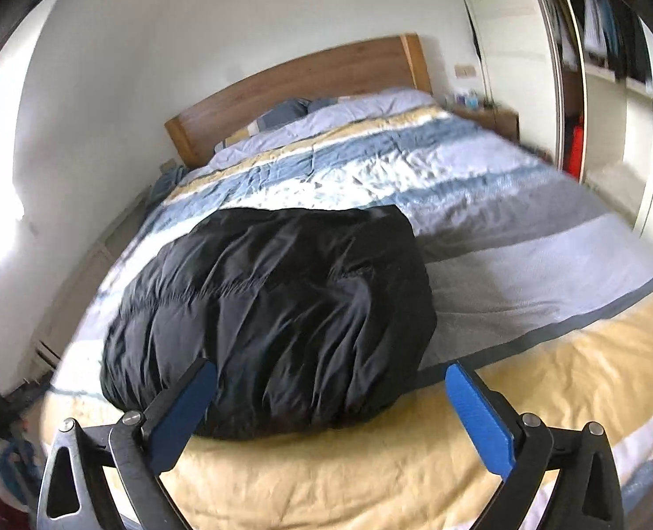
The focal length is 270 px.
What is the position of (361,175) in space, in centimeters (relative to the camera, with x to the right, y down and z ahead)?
(10.3, -26.6, 76.9)

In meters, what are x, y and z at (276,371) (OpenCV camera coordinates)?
(-0.045, 0.093, 0.223)

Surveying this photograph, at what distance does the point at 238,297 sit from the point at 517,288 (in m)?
0.376

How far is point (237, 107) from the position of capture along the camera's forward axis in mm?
1570

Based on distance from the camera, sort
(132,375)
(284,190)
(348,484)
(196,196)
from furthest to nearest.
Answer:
(196,196) > (284,190) > (132,375) > (348,484)

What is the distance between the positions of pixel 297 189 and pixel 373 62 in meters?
1.295

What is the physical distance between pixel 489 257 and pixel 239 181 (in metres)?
1.049

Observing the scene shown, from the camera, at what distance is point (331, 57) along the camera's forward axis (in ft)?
4.549

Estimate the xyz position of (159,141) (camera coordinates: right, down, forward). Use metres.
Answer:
(-1.306, -0.990, 1.680)

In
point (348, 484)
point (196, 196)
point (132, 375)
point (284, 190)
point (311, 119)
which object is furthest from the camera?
point (311, 119)

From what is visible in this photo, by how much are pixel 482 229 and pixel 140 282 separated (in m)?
0.587

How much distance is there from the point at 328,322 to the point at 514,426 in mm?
191

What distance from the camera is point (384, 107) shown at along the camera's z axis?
4.198 ft

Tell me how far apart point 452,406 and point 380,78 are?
185.6 centimetres

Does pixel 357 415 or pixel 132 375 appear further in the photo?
pixel 132 375

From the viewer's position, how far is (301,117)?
148.2 centimetres

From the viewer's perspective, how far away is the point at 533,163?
53.9 centimetres

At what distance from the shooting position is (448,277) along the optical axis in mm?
385

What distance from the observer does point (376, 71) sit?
142.8 centimetres

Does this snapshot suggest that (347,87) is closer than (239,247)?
No

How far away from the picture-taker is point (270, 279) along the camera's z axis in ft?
0.890

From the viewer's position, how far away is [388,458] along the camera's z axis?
0.746ft

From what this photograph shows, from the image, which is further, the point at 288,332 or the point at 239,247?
the point at 239,247
